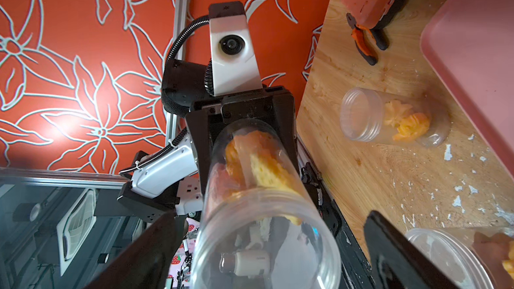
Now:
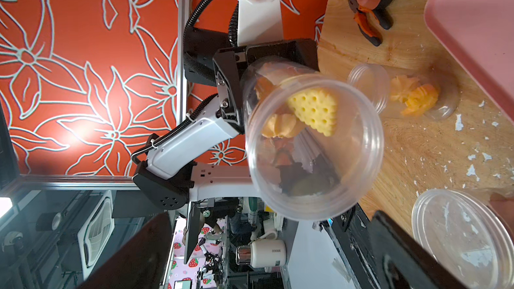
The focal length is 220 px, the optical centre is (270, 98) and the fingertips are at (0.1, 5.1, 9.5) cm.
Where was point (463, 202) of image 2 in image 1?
[447, 243]
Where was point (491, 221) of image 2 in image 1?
[474, 265]
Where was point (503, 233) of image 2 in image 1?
[485, 280]
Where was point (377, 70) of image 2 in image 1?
[371, 96]
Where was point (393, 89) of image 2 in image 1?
[386, 113]
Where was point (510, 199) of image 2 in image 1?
[493, 241]
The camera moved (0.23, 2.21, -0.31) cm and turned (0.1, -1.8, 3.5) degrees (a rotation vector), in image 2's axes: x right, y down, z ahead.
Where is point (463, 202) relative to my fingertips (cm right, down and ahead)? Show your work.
In image 1: (447, 243)
Lens distortion: small, but non-square pixels can throw off triangulation
Estimated depth ≈ 15.6 cm
Right of the camera ≈ 13.7 cm
Down from the camera ≈ 6.9 cm
Offset = (right, down, depth) − fingertips = (13.7, 6.9, 15.6) − (0.1, 5.1, 9.5) = (13.6, 1.8, 6.1) cm
Between the fingers? no
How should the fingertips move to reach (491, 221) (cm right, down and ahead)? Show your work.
In image 1: (474, 265)
Lens distortion: small
Corrected for the turn = (474, 265) rotated by (-0.1, 1.8, -3.5) degrees = (498, 257)
Parallax in y = 257 − 221 = 36 px
Pixels from centre = 257 − 98 = 159 px
Depth = (focal length × move down − pixels from centre × move ahead) ÷ parallax = (220 × 2.21 − 159 × (-0.31)) ÷ 36 = (486.2 − (-49.29)) ÷ 36 = 535.49 ÷ 36 = 14.9 cm
Right of the camera ≈ 15.0 cm
Down from the camera ≈ 7.8 cm
Offset = (right, down, depth) − fingertips = (15.0, 7.8, 14.9) − (0.1, 5.1, 9.5) = (14.9, 2.7, 5.4) cm
Between the fingers? no
